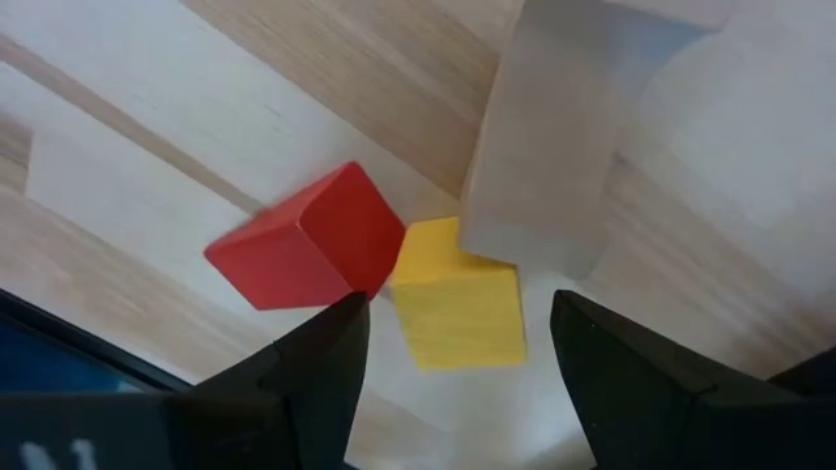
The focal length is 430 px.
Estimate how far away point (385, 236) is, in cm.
12.1
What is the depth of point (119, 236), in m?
0.148
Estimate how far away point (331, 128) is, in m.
0.116
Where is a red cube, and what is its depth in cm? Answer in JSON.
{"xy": [307, 238], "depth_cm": 10.0}
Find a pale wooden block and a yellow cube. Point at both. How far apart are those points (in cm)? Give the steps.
Pale wooden block: pixel (555, 144), depth ≈ 8.9 cm
Yellow cube: pixel (456, 310), depth ≈ 10.1 cm
Offset across the image ≈ 4.2 cm
Depth offset = 10.1 - 8.9 = 1.2 cm
Distance = √(offset across the image² + depth offset²) = √(4.2² + 1.2²) = 4.4 cm
